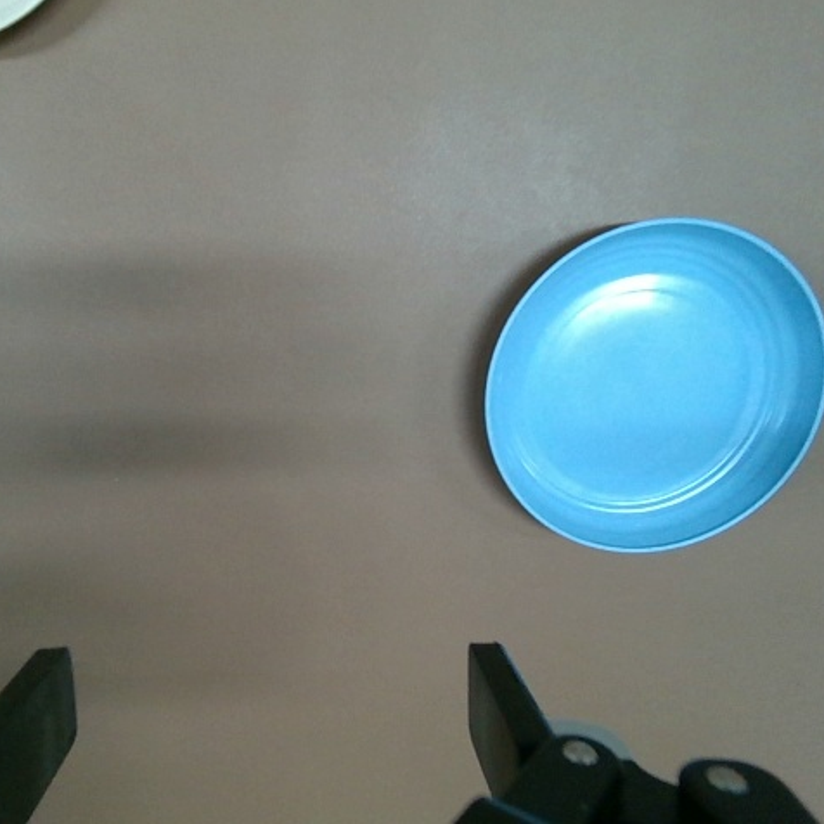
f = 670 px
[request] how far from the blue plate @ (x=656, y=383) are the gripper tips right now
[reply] 33.1 centimetres
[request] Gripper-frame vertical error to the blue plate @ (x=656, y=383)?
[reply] 4.9 centimetres up
